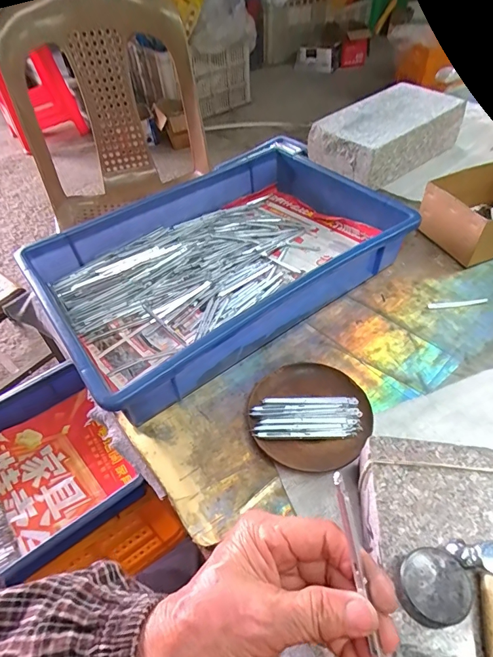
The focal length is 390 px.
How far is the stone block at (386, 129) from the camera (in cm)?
68.9
